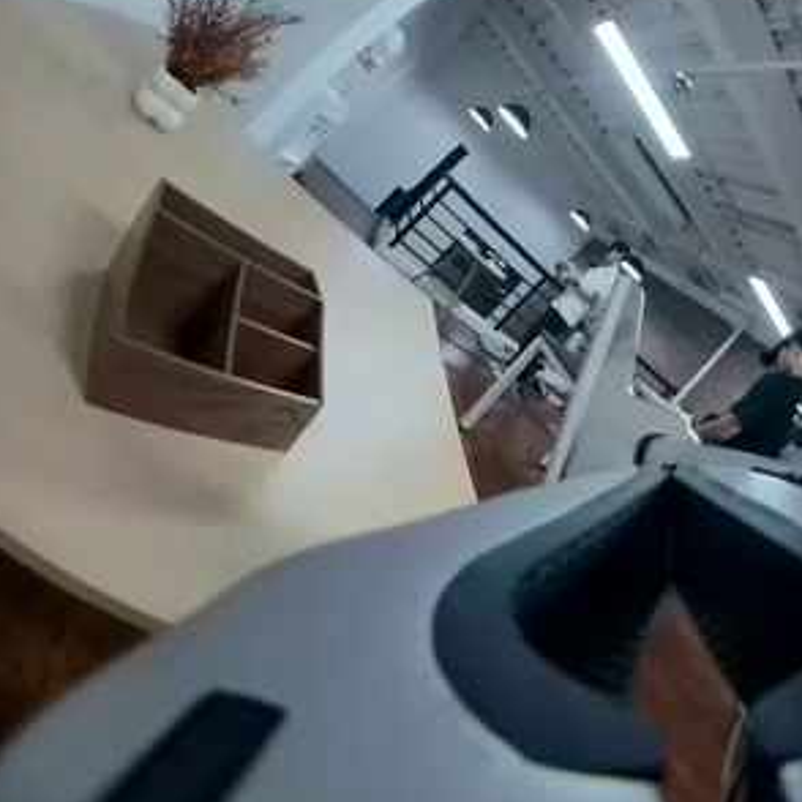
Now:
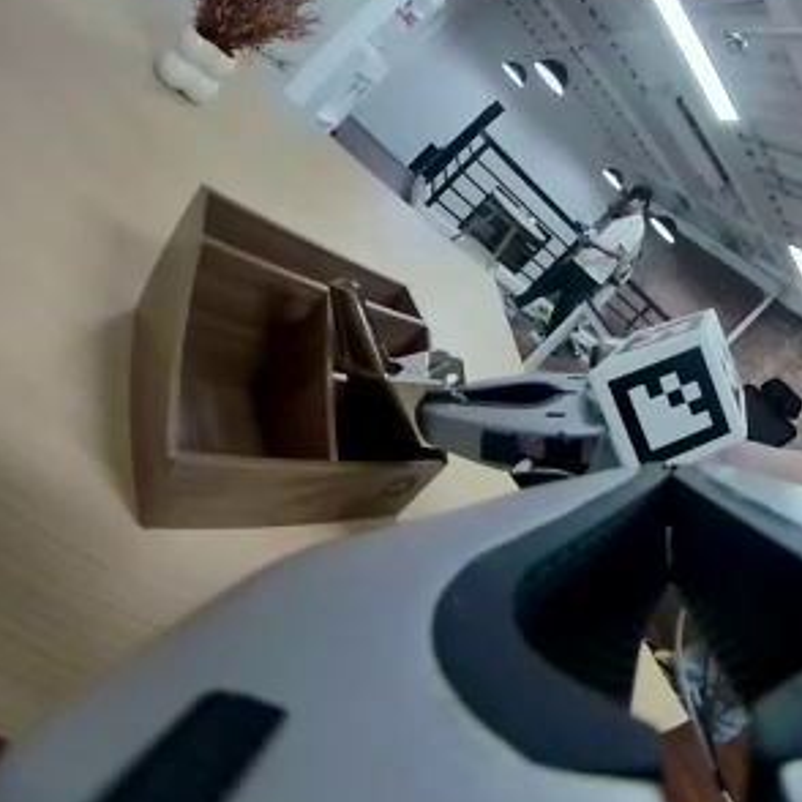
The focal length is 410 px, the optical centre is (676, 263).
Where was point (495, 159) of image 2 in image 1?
[458, 201]
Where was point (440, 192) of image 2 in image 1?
[404, 233]
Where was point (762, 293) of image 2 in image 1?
[730, 326]
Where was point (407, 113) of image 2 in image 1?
[376, 158]
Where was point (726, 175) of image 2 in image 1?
[687, 212]
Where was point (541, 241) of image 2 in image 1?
[508, 283]
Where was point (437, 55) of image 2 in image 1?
[405, 101]
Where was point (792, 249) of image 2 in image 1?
[754, 281]
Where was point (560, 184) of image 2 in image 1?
[527, 226]
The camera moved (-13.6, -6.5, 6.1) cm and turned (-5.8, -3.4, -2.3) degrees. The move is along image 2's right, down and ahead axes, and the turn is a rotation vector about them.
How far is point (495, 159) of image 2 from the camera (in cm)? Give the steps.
Same point in image 1: (458, 201)
Lens distortion: too large to triangulate
Depth by eye: about 346.7 cm
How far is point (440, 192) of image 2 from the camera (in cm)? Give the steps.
Same point in image 1: (404, 233)
Lens distortion: too large to triangulate
Depth by eye: about 319.8 cm
